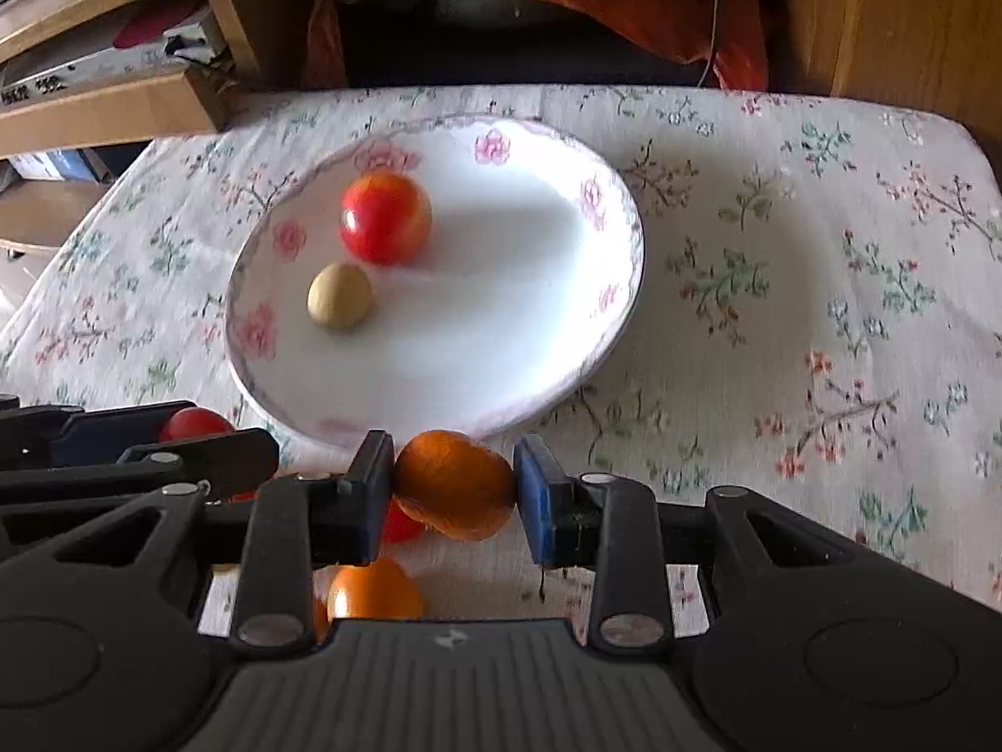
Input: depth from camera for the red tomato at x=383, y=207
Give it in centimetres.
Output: 26.9
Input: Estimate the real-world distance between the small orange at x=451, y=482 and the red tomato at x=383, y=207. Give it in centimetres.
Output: 16.5
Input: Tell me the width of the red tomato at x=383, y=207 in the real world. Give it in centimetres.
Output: 4.1
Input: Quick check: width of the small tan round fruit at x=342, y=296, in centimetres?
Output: 2.9
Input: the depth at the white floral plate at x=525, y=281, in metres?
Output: 0.270
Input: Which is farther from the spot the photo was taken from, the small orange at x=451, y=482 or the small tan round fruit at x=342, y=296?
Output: small tan round fruit
